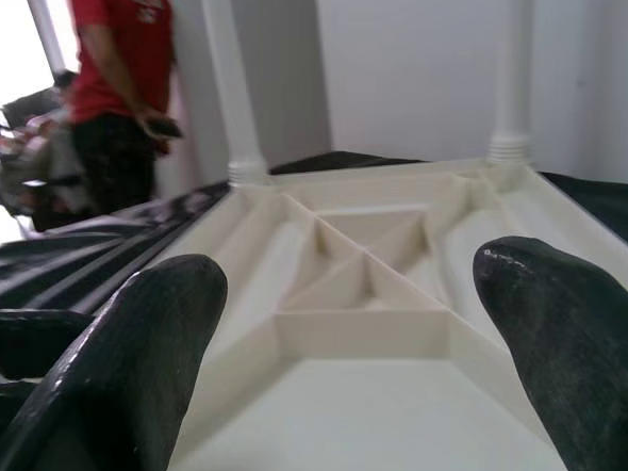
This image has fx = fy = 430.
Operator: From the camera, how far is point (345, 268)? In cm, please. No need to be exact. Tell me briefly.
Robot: Maybe 29cm.
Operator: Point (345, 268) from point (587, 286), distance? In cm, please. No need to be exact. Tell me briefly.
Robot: Roughly 22cm in a straight line.
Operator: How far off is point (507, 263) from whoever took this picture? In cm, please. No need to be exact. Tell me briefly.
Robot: 9cm, roughly.
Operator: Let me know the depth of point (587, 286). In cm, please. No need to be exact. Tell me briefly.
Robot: Somewhere near 7cm.
